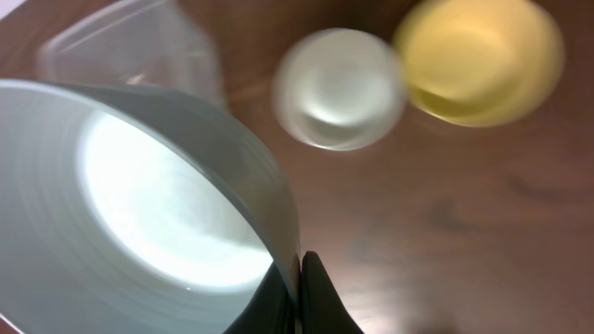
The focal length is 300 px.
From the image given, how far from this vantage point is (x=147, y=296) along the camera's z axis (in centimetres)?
14.0

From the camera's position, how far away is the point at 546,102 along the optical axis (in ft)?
0.907

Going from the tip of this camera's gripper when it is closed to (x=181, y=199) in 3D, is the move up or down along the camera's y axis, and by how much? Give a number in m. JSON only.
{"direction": "up", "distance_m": 0.020}

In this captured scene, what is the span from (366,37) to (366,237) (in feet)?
0.712

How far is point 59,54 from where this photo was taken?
0.343 metres

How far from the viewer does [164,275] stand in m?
0.145

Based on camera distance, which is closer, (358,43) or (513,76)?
(513,76)

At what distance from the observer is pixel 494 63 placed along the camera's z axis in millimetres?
290

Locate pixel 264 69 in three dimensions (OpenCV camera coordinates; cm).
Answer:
(-3.7, -11.8, 36.6)

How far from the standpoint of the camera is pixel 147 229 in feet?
0.458

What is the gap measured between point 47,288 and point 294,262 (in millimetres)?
116

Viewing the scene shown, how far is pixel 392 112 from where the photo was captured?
0.319 m

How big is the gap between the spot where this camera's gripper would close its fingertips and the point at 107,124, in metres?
0.094

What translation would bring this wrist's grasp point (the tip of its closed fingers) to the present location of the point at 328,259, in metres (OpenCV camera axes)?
(0.038, 0.070, 0.241)

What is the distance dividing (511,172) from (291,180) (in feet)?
0.724

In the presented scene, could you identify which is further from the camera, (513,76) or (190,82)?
(190,82)

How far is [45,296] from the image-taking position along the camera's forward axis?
12.5 centimetres

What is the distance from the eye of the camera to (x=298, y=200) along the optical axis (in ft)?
1.143

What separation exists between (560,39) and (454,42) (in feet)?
0.288

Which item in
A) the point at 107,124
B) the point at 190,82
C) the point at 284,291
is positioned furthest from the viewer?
the point at 190,82

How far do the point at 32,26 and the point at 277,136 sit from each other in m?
0.479

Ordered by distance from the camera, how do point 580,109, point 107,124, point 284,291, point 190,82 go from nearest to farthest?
1. point 284,291
2. point 107,124
3. point 580,109
4. point 190,82

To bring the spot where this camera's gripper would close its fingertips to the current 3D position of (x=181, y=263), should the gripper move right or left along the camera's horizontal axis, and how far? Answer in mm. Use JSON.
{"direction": "left", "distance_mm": 54}

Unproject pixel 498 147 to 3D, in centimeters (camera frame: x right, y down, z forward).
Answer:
(19.7, -1.8, 28.7)

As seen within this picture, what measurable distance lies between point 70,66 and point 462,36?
0.438m

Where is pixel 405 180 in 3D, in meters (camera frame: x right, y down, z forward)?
(0.115, 0.015, 0.313)
